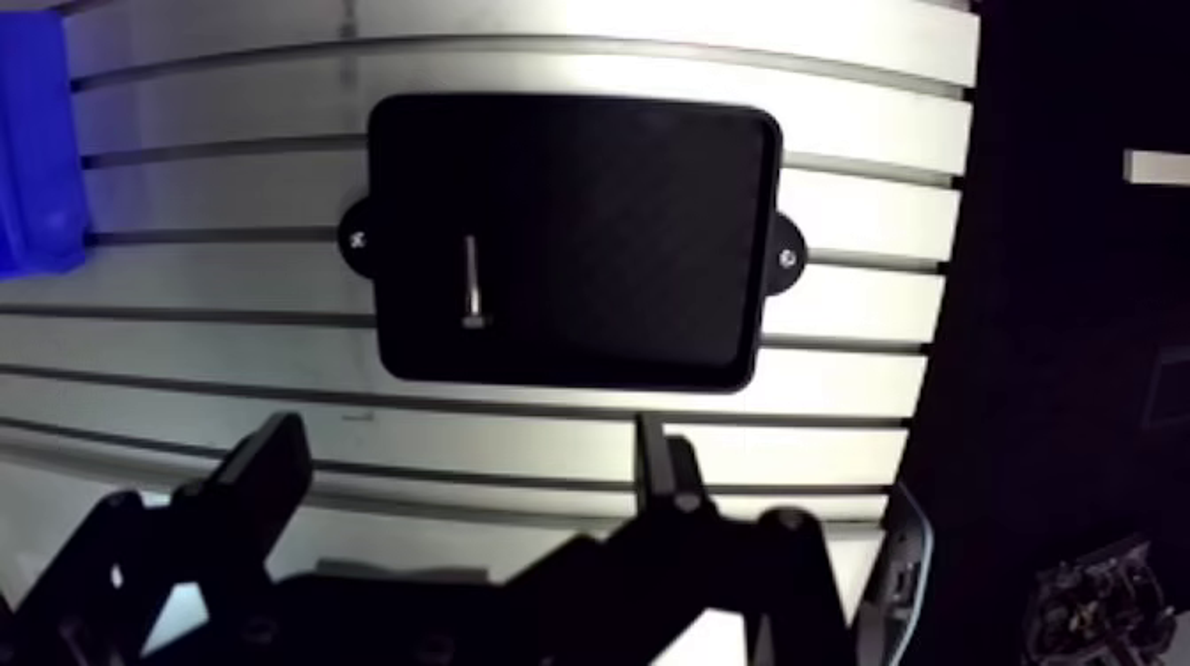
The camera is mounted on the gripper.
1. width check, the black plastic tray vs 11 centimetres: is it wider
Yep
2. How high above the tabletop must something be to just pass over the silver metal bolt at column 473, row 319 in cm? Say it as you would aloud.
Two centimetres
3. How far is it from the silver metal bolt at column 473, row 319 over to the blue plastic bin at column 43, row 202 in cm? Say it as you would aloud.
Twenty-seven centimetres
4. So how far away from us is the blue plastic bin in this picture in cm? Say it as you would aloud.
Twenty-nine centimetres
